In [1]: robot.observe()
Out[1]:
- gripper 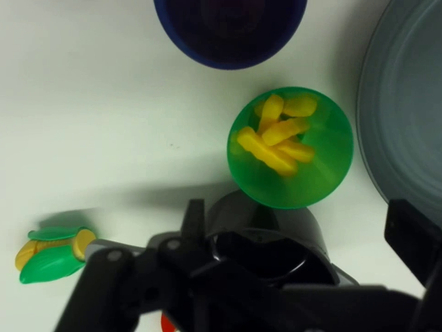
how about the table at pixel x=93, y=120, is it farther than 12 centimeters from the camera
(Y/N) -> Y.
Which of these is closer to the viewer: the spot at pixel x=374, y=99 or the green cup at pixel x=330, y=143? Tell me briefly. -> I'd say the green cup at pixel x=330, y=143.
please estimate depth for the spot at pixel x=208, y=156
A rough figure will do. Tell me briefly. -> The camera is 29 centimeters from the spot at pixel x=208, y=156.
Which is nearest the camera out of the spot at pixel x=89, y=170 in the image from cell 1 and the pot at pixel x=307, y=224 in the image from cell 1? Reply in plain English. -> Looks like the pot at pixel x=307, y=224 in the image from cell 1.
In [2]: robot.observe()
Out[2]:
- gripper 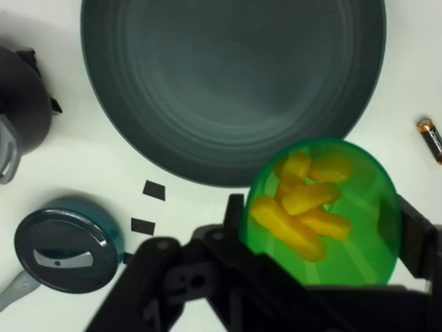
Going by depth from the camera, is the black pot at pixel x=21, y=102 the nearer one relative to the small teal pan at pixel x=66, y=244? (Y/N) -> Y.
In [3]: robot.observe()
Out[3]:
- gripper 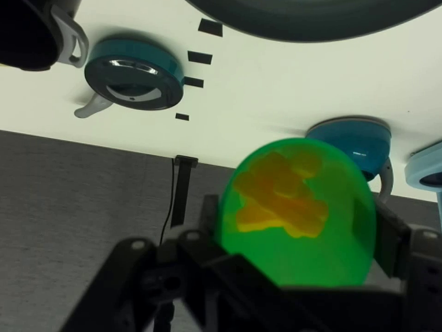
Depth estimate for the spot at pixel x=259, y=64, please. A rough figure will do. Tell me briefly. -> Maybe 39 centimeters.
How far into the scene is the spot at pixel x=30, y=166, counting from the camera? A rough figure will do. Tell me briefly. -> Estimated at 112 centimeters.
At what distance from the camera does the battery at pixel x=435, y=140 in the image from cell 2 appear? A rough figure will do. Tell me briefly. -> Somewhere near 31 centimeters.
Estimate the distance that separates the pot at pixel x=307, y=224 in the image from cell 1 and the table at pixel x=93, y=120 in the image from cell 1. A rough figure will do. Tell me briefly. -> The distance is about 19 centimeters.
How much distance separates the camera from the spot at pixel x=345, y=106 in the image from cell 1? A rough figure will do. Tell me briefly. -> Estimated at 27 centimeters.
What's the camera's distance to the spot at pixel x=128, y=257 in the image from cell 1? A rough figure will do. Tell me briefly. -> It's 11 centimeters away.
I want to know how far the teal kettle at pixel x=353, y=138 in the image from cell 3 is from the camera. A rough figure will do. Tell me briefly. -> About 48 centimeters.
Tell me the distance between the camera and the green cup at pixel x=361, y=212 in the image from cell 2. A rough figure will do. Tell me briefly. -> Close to 15 centimeters.
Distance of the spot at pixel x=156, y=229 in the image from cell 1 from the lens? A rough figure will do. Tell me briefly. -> Depth: 32 centimeters.
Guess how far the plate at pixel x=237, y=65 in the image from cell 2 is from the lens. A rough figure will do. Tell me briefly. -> I'd say 31 centimeters.
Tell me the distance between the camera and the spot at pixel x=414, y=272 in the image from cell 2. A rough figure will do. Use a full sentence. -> The camera is 13 centimeters from the spot at pixel x=414, y=272 in the image from cell 2.
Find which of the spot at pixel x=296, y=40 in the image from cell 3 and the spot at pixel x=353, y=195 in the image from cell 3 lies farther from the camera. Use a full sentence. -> The spot at pixel x=296, y=40 in the image from cell 3 is more distant.
